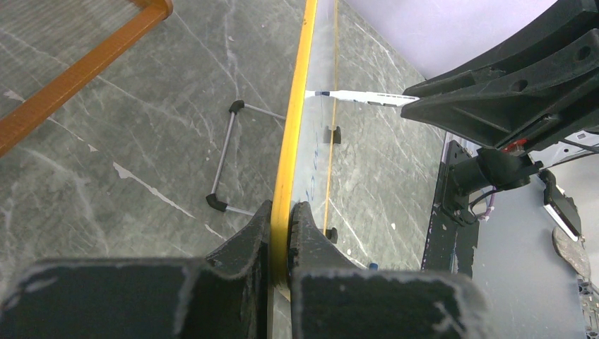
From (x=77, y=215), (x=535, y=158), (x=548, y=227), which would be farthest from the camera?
(x=548, y=227)

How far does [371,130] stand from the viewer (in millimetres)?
548

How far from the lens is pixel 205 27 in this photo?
436 mm

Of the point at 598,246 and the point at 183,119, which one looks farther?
the point at 598,246

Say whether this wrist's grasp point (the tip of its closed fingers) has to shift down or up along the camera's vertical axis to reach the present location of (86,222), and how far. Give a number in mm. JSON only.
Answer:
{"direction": "down", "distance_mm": 30}

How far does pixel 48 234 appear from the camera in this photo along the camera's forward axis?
0.263 metres

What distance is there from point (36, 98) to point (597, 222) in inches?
47.91

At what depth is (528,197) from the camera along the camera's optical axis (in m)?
0.771

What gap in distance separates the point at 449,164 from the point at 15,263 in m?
0.668

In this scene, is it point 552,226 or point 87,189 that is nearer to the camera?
point 87,189

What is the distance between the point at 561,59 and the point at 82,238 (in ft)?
1.267

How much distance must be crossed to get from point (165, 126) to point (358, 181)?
29.0 cm

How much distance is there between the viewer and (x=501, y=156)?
1.691ft

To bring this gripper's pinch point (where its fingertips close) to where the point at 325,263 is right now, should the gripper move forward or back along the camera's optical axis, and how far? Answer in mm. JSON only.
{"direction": "back", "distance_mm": 75}

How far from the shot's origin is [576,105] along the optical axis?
0.620 feet

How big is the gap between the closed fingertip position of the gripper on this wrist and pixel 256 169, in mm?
250

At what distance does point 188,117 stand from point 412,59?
623 millimetres

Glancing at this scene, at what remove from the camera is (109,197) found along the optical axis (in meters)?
0.296

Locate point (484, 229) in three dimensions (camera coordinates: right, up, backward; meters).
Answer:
(0.376, -0.118, -0.612)

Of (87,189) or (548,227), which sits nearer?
(87,189)

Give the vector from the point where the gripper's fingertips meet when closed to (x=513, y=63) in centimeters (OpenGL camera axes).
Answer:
(15.6, 9.2, -6.1)

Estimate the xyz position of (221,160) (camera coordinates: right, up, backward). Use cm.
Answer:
(-9.4, 1.3, -37.2)

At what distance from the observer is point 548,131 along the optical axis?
213 millimetres

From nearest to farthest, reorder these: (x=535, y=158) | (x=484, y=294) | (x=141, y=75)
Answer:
(x=141, y=75) → (x=535, y=158) → (x=484, y=294)

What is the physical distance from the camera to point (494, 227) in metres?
0.635

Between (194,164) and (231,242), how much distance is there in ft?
0.928

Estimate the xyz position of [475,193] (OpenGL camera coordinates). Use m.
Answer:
(0.363, -0.046, -0.619)
